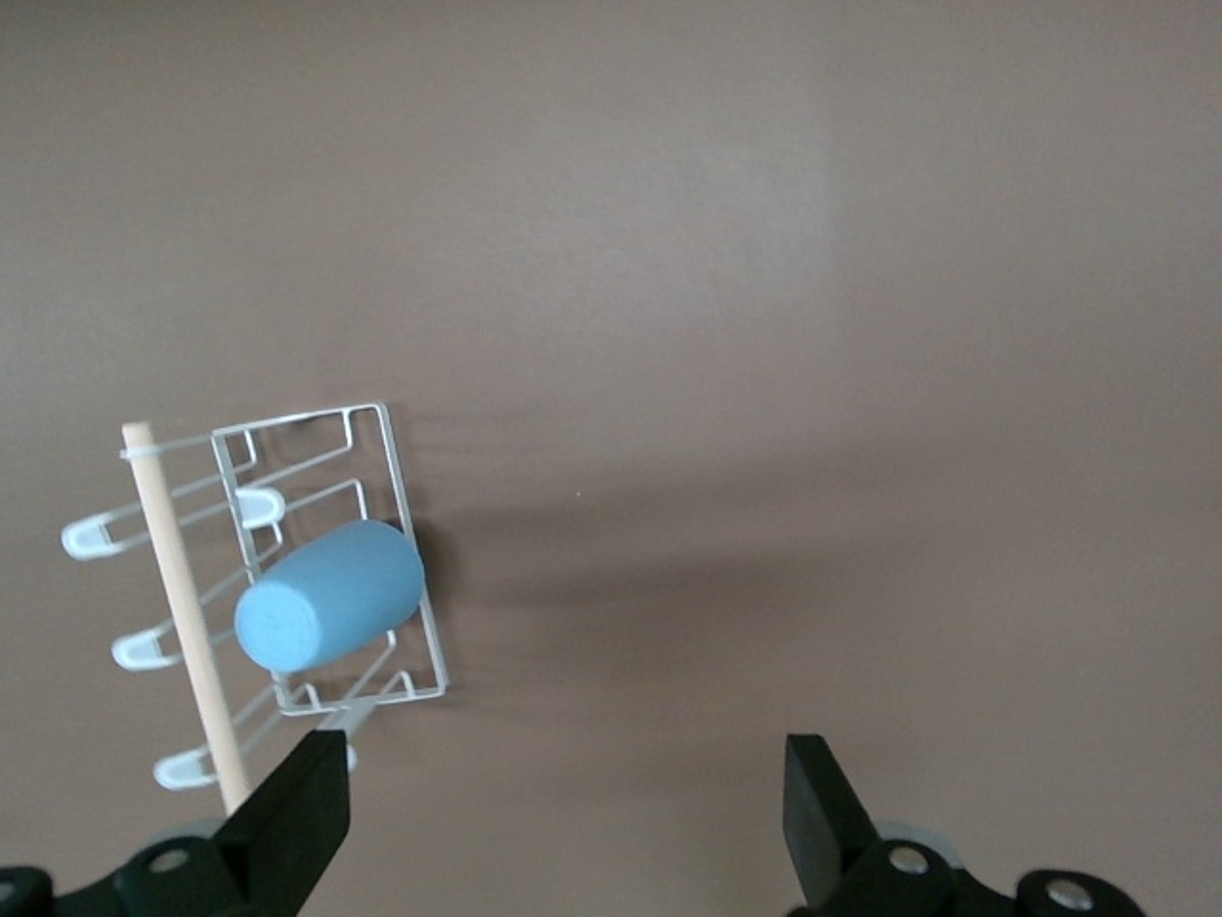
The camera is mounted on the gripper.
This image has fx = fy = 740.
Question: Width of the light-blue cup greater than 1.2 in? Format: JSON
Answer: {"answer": true}

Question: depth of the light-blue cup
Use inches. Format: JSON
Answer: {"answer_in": 17.0}

